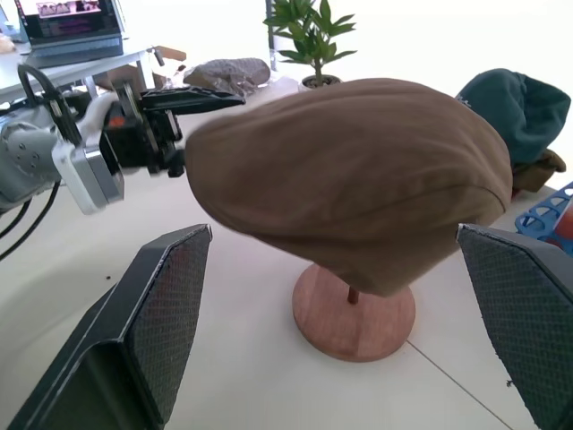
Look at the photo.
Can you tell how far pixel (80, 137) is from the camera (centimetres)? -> About 26.1 cm from the camera.
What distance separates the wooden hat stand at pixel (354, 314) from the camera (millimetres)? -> It's 397 mm away.
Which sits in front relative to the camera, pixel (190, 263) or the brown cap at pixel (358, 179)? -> Pretty sure it's pixel (190, 263).
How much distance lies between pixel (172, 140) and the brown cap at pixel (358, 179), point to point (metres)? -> Around 0.180 m.
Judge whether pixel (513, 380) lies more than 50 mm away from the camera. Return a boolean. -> True
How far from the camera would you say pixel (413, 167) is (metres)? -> Somewhere near 0.206 m.
